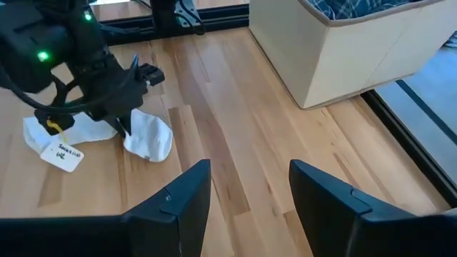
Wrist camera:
Prompt: In gripper-forward terms, how far away is the fabric located at (150, 141) from the tips in cm?
Response: 27.0 centimeters

Prompt: Is the fabric located at (150, 141) leftward or rightward of the gripper?
Response: Left

